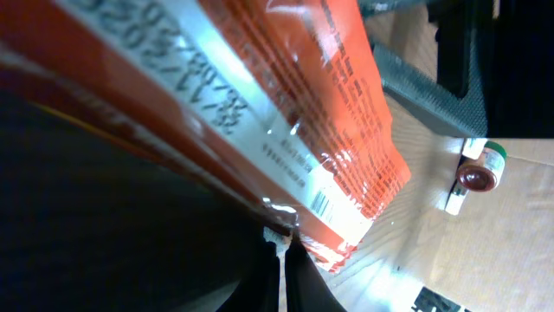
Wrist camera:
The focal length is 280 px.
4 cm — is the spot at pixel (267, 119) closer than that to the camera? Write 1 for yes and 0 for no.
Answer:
0
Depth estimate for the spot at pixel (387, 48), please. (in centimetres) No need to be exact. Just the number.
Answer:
13
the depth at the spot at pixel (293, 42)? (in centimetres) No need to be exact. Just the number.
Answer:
7
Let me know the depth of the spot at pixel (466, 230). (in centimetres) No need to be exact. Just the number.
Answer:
77
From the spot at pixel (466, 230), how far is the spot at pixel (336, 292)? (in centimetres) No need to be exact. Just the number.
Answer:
78
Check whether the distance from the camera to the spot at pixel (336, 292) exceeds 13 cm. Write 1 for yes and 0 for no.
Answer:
1
